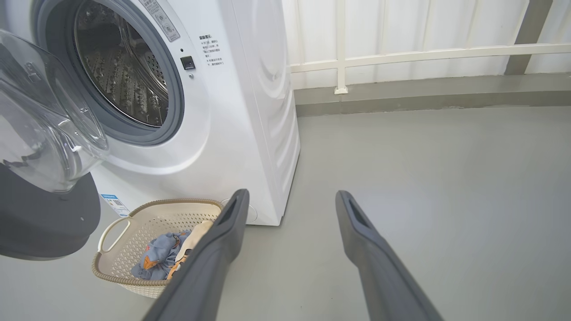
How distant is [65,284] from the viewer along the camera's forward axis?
585mm

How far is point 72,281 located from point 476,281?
3.294 feet

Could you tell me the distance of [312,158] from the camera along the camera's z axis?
884 mm

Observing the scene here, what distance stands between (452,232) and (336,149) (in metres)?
0.481

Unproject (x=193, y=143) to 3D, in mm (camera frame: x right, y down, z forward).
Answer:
(-210, -37, 506)

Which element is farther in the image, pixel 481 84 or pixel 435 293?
pixel 481 84

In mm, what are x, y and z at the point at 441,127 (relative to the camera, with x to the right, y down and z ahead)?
(658, -138, 922)

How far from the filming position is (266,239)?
606 millimetres

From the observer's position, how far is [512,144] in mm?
751

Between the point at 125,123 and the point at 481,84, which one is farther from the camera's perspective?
the point at 481,84

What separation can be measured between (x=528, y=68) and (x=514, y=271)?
114.1cm

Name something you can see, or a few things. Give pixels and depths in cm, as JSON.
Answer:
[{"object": "white railing", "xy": [401, 55], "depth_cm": 107.3}, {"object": "blue garment", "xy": [160, 259], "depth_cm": 50.9}]

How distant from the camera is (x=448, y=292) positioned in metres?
0.427

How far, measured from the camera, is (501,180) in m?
0.632

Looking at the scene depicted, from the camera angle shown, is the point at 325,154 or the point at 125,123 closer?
the point at 125,123

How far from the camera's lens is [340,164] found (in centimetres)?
83.0

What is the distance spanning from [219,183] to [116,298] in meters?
0.384

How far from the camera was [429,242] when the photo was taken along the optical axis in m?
0.518
